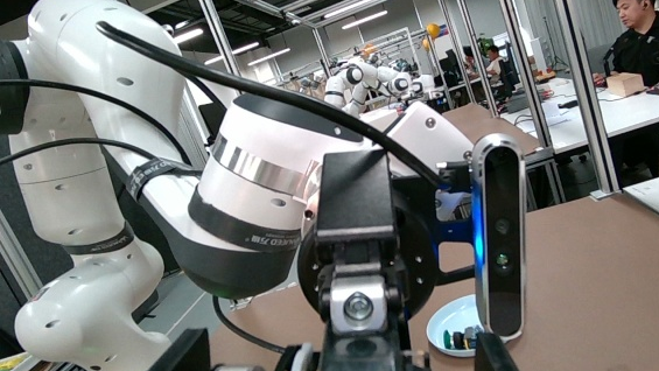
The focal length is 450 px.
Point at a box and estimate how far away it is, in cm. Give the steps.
Location: (623, 84)
Edges: (607, 85), (643, 85)
Apparent size = 643 - 607 = 36 px
True size ≈ 19.6 cm
Distance = focal length × true size / apparent size = 450 × 19.6 / 36 = 245.0 cm
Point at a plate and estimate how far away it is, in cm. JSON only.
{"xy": [457, 315], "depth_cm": 89.6}
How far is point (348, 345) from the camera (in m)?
0.14
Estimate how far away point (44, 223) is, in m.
0.60
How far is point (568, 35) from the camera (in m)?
1.16
